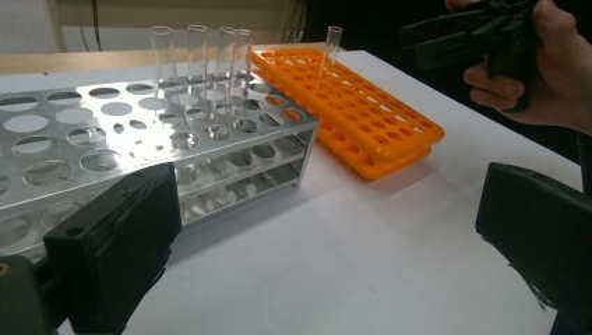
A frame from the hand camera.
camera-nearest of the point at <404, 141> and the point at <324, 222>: The point at <324, 222>
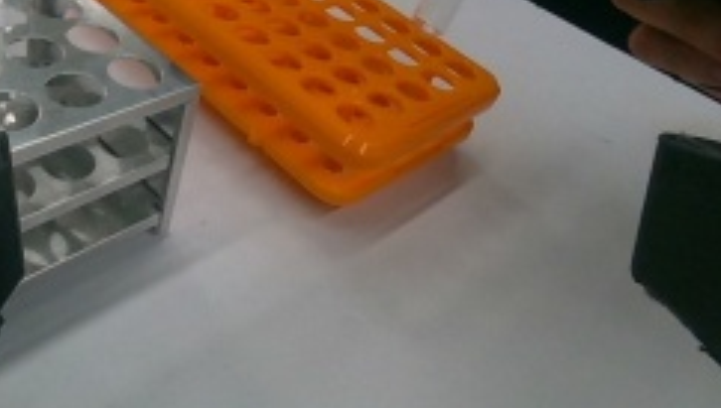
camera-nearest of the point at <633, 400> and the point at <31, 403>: The point at <31, 403>
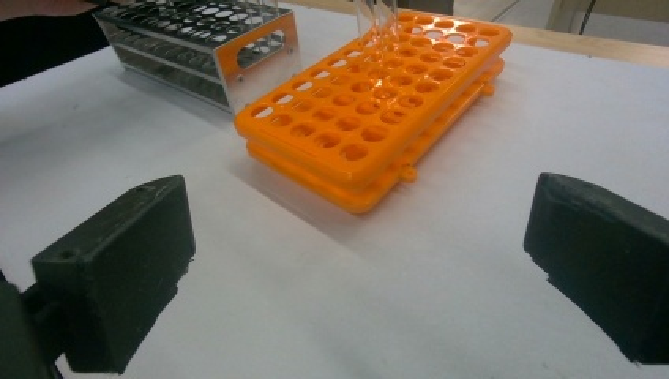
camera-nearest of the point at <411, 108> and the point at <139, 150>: The point at <411, 108>
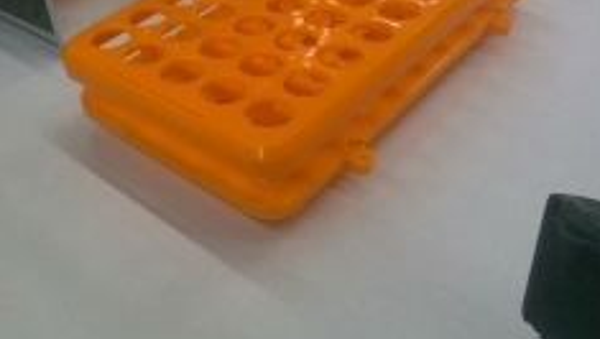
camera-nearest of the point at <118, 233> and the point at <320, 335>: The point at <320, 335>
